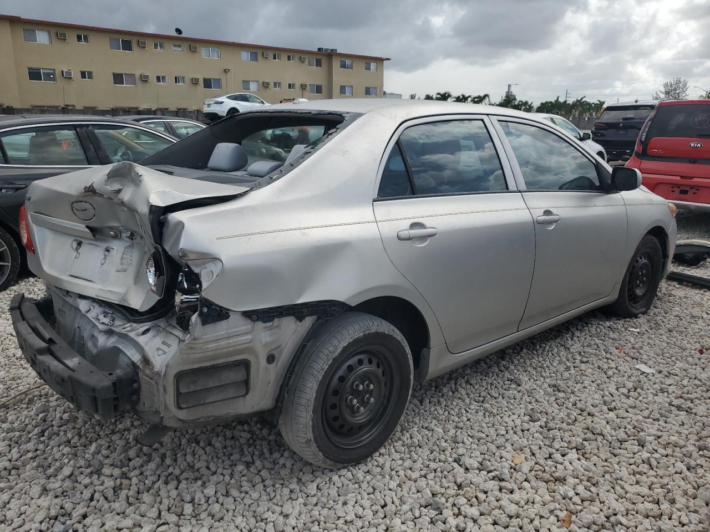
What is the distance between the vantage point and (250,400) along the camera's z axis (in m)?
2.22

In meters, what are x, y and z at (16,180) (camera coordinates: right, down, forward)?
(-3.17, -0.80, 5.09)

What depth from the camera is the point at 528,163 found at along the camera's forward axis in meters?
3.45

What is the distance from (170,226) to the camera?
2.02 meters

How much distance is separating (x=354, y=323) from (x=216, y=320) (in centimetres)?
64

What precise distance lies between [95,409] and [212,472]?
0.81 meters

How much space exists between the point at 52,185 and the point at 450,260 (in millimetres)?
2007

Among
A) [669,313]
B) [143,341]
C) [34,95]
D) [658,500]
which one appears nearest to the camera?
[143,341]

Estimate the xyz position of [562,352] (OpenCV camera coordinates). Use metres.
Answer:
(1.52, 0.64, 3.98)

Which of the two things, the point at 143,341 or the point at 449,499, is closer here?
the point at 143,341

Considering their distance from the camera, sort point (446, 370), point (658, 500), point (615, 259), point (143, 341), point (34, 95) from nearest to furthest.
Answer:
point (143, 341), point (658, 500), point (446, 370), point (615, 259), point (34, 95)

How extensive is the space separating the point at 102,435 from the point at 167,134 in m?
4.39

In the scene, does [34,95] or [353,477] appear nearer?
[353,477]

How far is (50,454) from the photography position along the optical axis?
9.09ft

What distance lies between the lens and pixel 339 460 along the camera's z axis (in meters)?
2.55

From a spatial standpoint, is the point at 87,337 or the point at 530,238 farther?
the point at 530,238

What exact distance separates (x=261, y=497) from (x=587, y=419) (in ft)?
6.20

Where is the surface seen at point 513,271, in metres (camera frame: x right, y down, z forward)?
(0.92, 0.03, 3.12)

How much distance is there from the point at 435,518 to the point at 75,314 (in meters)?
1.90

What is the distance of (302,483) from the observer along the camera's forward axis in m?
2.57

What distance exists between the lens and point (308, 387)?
2.29 meters

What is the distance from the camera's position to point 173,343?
6.73ft

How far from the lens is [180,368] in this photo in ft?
6.67
